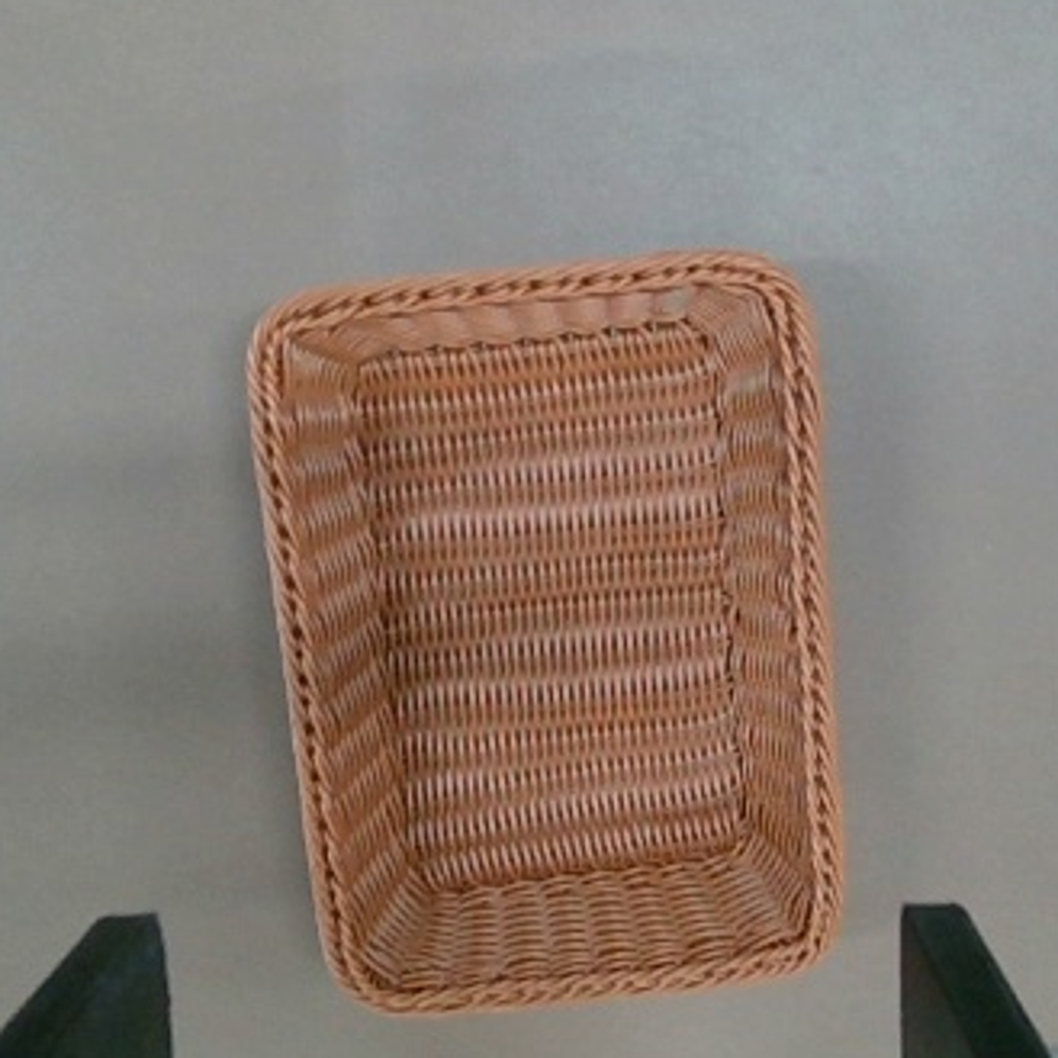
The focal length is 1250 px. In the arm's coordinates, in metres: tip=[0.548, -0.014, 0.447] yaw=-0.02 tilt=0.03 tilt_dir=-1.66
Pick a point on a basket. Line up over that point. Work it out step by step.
Basket: at (541, 474)
Going straight down, the gripper lands at: (589, 465)
Offset right in the picture ≈ -0.022 m
Offset up in the picture ≈ -0.004 m
Picture right, in the arm's axes = (cos(yaw), sin(yaw)) = (cos(-0.02), sin(-0.02)) = (1.000, -0.020)
Picture up, in the arm's axes = (-sin(yaw), cos(yaw)) = (0.020, 1.000)
Move = offset right × picture right + offset up × picture up = -0.022 × (1.000, -0.020) + (-0.004) × (0.020, 1.000) = (-0.022, -0.004) m
Goal = tip + move = (0.548, -0.014) + (-0.022, -0.004) = (0.526, -0.018) m
Distance to move = √((-0.022)² + (-0.004)²) = 0.022 m
Lined up before moving (within 0.02 m)? 0.022 ≥ 0.02, so no
